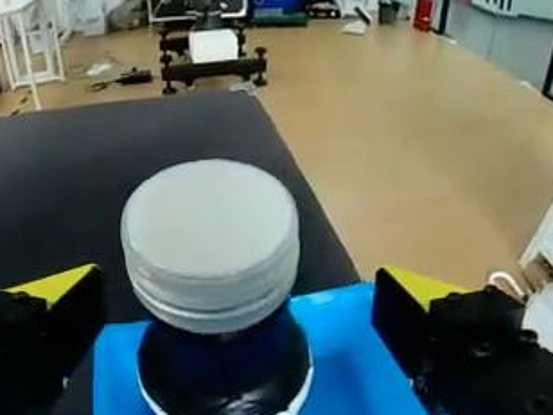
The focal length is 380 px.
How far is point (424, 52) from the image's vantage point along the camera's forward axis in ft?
10.224

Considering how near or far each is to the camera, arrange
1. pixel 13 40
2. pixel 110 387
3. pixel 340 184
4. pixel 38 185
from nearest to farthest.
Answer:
pixel 110 387, pixel 38 185, pixel 340 184, pixel 13 40

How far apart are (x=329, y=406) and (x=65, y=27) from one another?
4054 mm

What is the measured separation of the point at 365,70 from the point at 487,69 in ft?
4.253

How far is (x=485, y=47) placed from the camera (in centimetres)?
313.9

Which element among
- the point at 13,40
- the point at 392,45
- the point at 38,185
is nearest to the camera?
the point at 38,185

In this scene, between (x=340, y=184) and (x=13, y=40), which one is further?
(x=13, y=40)

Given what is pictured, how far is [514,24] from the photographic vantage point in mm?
2699

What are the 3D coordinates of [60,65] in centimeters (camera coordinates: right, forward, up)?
(-161.9, 235.8, 100.5)

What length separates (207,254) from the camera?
7.5 centimetres

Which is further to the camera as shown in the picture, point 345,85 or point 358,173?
point 345,85

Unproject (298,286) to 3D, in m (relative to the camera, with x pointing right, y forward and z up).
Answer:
(0.019, 0.314, -0.067)

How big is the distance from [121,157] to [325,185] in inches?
52.51

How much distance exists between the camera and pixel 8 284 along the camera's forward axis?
27.9 cm

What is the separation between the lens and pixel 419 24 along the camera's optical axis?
3727 millimetres

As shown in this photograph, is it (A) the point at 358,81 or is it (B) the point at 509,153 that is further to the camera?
(A) the point at 358,81

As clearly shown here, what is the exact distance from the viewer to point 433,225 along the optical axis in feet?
4.960

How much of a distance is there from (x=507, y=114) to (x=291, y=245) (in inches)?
110.88

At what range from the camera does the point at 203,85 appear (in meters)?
2.413

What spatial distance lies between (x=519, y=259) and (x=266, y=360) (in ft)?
5.221

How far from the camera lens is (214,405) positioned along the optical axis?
0.101 m

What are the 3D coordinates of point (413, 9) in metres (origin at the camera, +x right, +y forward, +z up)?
(1.700, 3.905, 2.297)

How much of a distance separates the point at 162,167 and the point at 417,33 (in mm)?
3981
